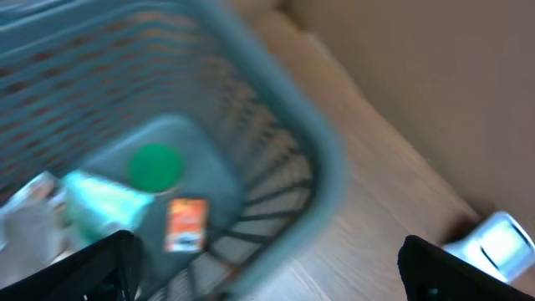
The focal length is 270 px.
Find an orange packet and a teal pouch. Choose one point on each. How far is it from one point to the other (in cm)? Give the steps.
Orange packet: at (185, 225), depth ≈ 40.4 cm
Teal pouch: at (101, 201), depth ≈ 38.7 cm
Difference across the image ≈ 12.3 cm
Depth difference = 40.4 − 38.7 = 1.7 cm
Distance = √(difference across the image² + depth difference²) = √(12.3² + 1.7²) = 12.4 cm
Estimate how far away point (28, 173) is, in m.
0.36
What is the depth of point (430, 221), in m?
0.58
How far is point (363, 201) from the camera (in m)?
0.55
